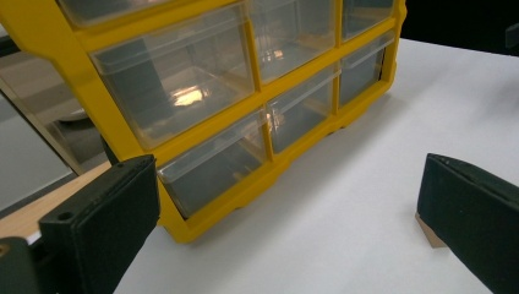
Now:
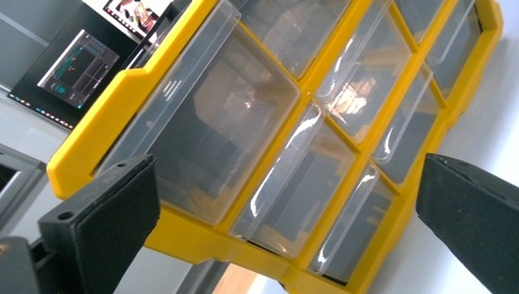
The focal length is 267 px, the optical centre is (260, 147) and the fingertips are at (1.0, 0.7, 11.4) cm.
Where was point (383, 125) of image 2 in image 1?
[288, 84]
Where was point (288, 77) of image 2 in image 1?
out of view
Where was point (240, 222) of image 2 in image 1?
[108, 51]
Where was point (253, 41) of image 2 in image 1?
out of view
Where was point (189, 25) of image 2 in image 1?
out of view
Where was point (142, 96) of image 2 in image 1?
out of view
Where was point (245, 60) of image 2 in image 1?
out of view
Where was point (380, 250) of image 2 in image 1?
[230, 201]
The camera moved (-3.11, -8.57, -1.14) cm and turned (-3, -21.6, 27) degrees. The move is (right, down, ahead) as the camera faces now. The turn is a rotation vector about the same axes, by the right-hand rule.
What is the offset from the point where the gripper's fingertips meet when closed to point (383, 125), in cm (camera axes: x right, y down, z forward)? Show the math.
Same point in image 1: (288, 84)
Lens distortion: small
Without the rotation = (288, 84) rotated by (3, 21.6, -27) degrees = (356, 31)
Disparity in y = 31 - 125 = -94 px
Pixels from centre = 31 - 147 = -116 px
Depth = (focal length × move down - pixels from centre × move ahead) / disparity = (267 × (-8.57) - (-116) × (-1.14)) / (-94) = (-2288.19 - 132.24) / (-94) = -2420.43 / (-94) = 25.7 cm
Right of the camera ≈ 12.0 cm
Down from the camera ≈ -2.1 cm
From the fingertips = (right, down, depth) - fingertips = (12.0, -2.1, 25.7) - (1.0, 0.7, 11.4) = (11.0, -2.8, 14.3) cm
Between the fingers? no
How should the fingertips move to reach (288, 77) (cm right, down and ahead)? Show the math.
Same point in image 1: out of view, so can't triangulate
Depth by eye ≈ 18.8 cm
Right of the camera = (x - centre x) × depth / focal length = (288 - 260) × 18.8 / 267 = 2.0 cm
Down from the camera = (y - centre y) × depth / focal length = (77 - 147) × 18.8 / 267 = -4.9 cm
From the fingertips = (right, down, depth) - fingertips = (2.0, -4.9, 18.8) - (1.0, 0.7, 11.4) = (1.0, -5.6, 7.4) cm
Between the fingers? no
